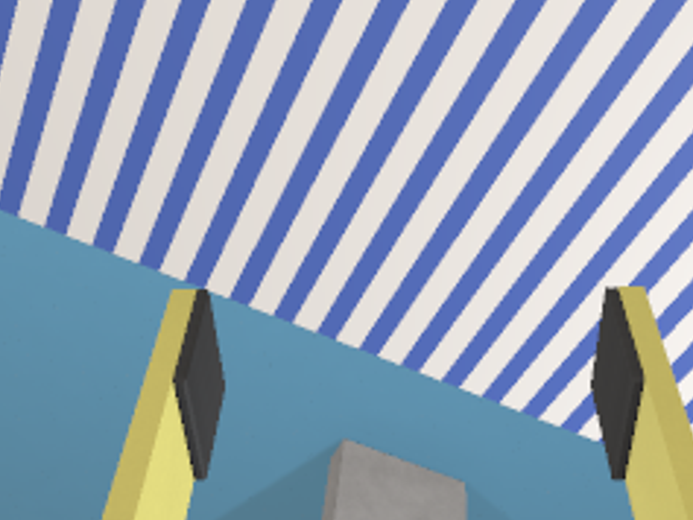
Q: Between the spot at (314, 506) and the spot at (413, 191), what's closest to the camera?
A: The spot at (413, 191), it seems.
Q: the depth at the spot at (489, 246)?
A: That's 45.7 centimetres.
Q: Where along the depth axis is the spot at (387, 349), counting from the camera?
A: It's about 50.9 centimetres away.
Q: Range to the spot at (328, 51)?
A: About 39.8 centimetres from the camera.
